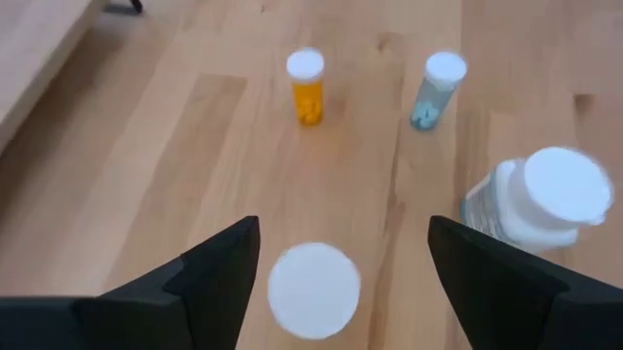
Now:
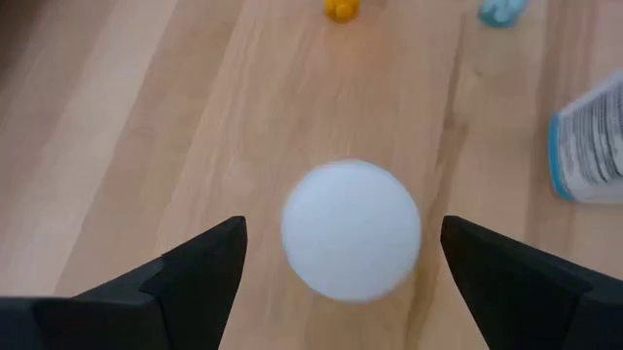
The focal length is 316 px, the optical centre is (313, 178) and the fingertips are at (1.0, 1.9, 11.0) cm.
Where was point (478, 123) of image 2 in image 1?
[413, 201]
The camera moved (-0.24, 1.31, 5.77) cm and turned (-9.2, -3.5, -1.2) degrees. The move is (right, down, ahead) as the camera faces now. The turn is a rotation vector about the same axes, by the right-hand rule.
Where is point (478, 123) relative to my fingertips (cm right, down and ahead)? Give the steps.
Match in image 1: (413, 201)
Lens distortion: small
Without the rotation = (413, 201) rotated by (9.2, 3.5, 1.2) degrees = (435, 152)
Disparity in x = 435 - 478 = -43 px
Pixels from centre = 435 - 313 = 122 px
Depth = (focal length * move right - pixels from centre * move ahead) / disparity = (316 * (-0.24) - 122 * 5.77) / (-43) = (-75.84 - 703.94) / (-43) = -779.78 / (-43) = 18.1 cm
Right of the camera = (x - centre x) * depth / focal length = (478 - 313) * 18.1 / 316 = 9.5 cm
Down from the camera = (y - centre y) * depth / focal length = (123 - 178) * 18.1 / 316 = -3.2 cm
Offset = (right, down, depth) - fingertips = (9.5, -3.2, 18.1) - (1.0, 1.9, 11.0) = (8.5, -5.1, 7.1) cm
Is that point where the fingertips would close? no
